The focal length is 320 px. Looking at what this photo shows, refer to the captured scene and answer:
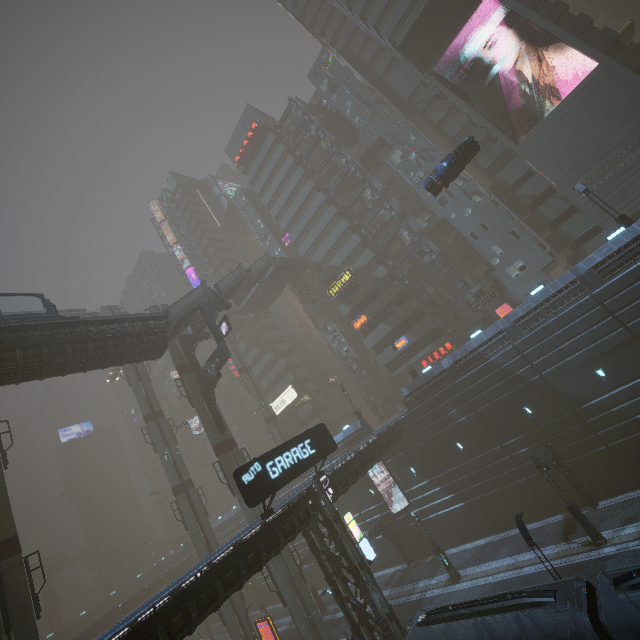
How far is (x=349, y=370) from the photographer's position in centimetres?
4841

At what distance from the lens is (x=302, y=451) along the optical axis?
19.9 meters

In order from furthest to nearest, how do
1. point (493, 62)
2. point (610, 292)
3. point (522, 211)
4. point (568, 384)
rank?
point (493, 62), point (522, 211), point (568, 384), point (610, 292)

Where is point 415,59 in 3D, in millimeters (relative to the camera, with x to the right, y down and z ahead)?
(11201, -30553, 37531)

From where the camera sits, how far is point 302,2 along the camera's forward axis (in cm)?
5184

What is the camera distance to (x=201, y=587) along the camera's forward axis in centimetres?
1462

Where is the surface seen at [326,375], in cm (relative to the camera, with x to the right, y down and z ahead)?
(127, 1083, 6244)

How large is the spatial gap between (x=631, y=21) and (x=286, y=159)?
43.2 metres

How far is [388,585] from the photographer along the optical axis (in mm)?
30891

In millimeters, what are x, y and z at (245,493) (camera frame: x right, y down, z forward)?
(-3758, 8751, 16141)

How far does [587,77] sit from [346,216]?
28.7 metres

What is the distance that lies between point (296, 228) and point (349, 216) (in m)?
9.33

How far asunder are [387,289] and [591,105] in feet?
84.7

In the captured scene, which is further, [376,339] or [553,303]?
[376,339]

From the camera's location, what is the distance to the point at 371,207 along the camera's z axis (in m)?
45.7

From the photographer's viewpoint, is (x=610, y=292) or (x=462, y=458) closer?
(x=610, y=292)

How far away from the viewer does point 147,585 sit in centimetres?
5425

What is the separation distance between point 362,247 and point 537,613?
124 feet

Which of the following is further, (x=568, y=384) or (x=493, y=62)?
(x=493, y=62)

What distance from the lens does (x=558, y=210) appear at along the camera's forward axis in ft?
112

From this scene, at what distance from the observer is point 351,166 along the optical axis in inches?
1860

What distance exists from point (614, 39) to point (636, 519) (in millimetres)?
41348

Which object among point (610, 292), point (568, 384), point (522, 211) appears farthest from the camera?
point (522, 211)
